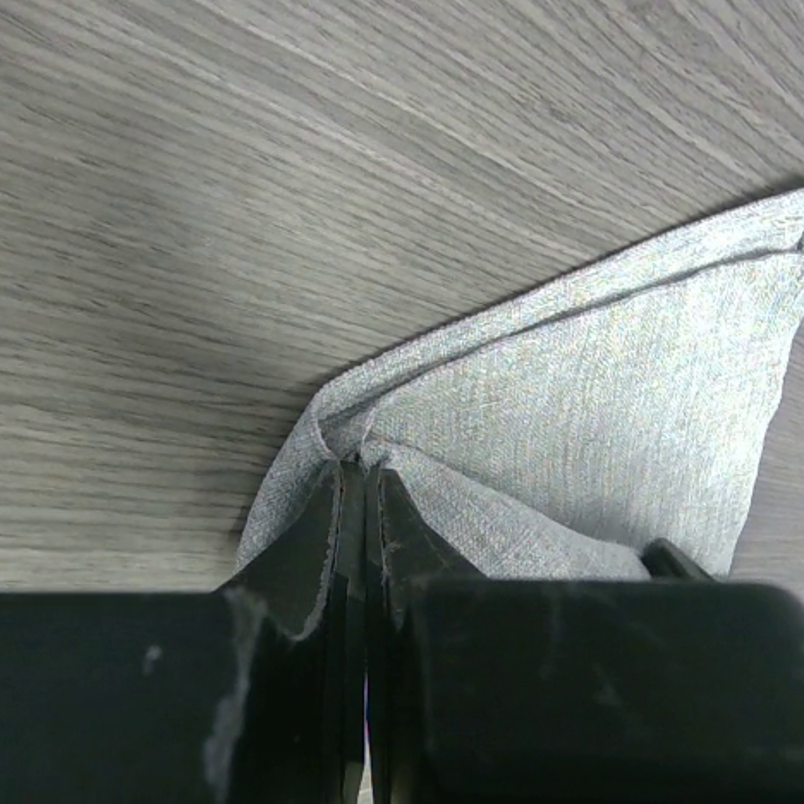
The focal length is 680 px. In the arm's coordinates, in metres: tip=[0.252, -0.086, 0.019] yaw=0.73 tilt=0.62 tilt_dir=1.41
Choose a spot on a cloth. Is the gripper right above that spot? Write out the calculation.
Cloth: pixel (576, 425)
Going straight down, the gripper lands at: (343, 456)
Offset right in the picture: about 0.073 m
Offset up in the picture: about -0.012 m (measured parallel to the ground, though from here the point appears above the landing spot)
Picture right, in the arm's axes = (cos(yaw), sin(yaw)) = (cos(0.73), sin(0.73)) = (0.745, 0.667)
Picture up, in the arm's axes = (-sin(yaw), cos(yaw)) = (-0.667, 0.745)
Move = offset right * picture right + offset up * picture up = 0.073 * (0.745, 0.667) + (-0.012) * (-0.667, 0.745) = (0.062, 0.040) m
Goal = tip + move = (0.252, -0.086) + (0.062, 0.040) = (0.314, -0.046) m
Length of the move = sqrt(0.062^2 + 0.040^2) = 0.074 m
Lined up (within 0.02 m)? 0.074 >= 0.02, so no
